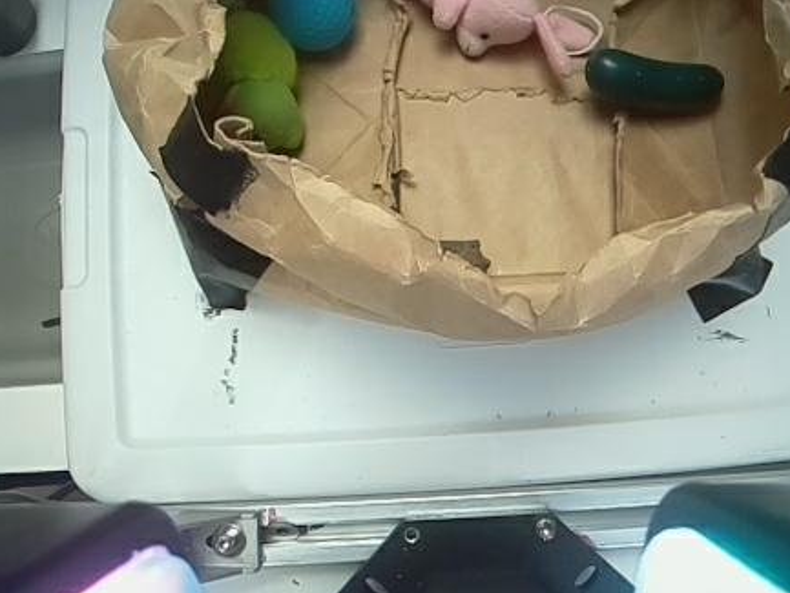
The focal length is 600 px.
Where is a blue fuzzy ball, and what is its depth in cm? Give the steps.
Location: (314, 4)
Edges: (269, 5), (356, 5)
Apparent span = 356 − 269 = 87 px
Real span ≈ 4.1 cm
Depth = focal length × real span / apparent span = 600 × 4.1 / 87 = 28.3 cm
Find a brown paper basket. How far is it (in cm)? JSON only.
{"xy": [447, 285], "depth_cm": 17.0}
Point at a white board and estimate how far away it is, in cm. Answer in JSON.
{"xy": [484, 402], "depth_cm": 28.3}
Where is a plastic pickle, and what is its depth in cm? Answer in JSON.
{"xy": [652, 81], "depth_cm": 26.6}
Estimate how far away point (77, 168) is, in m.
0.302
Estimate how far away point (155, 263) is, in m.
0.297
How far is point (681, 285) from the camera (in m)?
0.178
